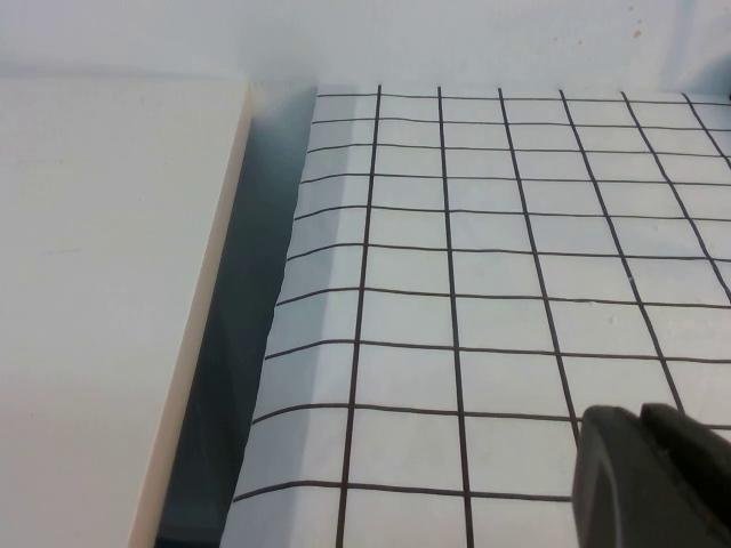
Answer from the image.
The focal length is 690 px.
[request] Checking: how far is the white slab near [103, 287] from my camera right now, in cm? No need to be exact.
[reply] 39
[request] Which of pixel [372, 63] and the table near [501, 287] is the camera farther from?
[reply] pixel [372, 63]
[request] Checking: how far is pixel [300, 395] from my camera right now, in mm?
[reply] 353
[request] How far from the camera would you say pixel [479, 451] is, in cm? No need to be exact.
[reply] 33
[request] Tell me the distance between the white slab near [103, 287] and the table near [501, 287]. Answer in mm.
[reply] 230
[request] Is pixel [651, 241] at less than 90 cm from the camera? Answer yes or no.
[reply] yes
